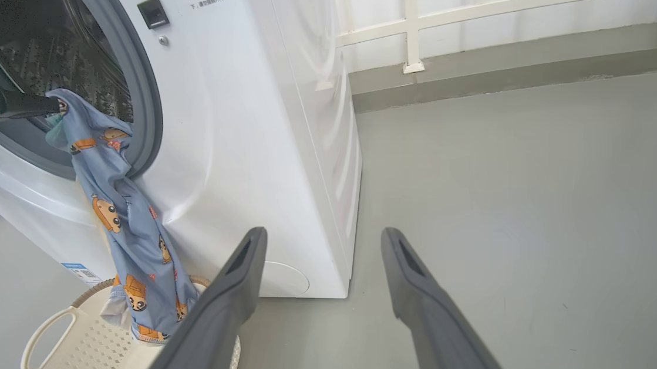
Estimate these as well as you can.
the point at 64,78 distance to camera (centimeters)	54.6
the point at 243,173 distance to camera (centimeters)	32.4
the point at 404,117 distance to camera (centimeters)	91.8
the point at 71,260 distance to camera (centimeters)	53.0
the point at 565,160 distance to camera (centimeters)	62.2
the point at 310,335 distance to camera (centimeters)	46.2
